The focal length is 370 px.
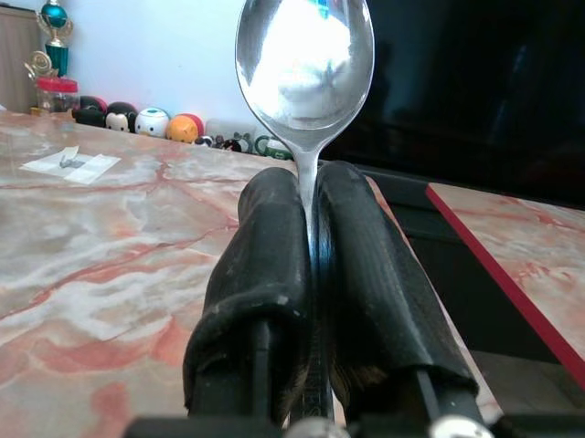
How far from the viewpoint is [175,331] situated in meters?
0.261

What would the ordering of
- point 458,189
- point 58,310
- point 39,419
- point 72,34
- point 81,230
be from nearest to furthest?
point 39,419 → point 58,310 → point 81,230 → point 458,189 → point 72,34

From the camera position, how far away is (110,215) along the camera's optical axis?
397 mm

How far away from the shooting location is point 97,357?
0.754ft

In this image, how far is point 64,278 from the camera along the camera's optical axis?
0.291m

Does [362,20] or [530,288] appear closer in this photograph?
[362,20]

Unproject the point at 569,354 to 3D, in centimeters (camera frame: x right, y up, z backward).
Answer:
(24.4, -12.1, -31.0)

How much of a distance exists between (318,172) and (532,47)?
1.189 meters

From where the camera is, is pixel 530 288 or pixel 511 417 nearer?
pixel 511 417

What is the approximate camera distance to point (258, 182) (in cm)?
9.0

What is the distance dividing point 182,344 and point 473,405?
8.85 inches

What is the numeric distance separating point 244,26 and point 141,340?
0.218 meters

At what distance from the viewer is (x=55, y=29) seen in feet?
3.737

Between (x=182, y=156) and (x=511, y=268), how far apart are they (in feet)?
1.714

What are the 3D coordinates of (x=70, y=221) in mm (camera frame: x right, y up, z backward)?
(-224, -7, -373)

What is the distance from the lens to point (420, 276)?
71 millimetres

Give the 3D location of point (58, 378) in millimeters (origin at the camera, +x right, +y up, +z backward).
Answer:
(-134, -96, -212)

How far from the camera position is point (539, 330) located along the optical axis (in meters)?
0.346

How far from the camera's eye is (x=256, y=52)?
10.9 centimetres

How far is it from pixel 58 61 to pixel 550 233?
55.66 inches

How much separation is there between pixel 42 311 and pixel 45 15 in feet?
4.056

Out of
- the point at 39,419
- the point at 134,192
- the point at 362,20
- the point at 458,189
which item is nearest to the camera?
the point at 362,20
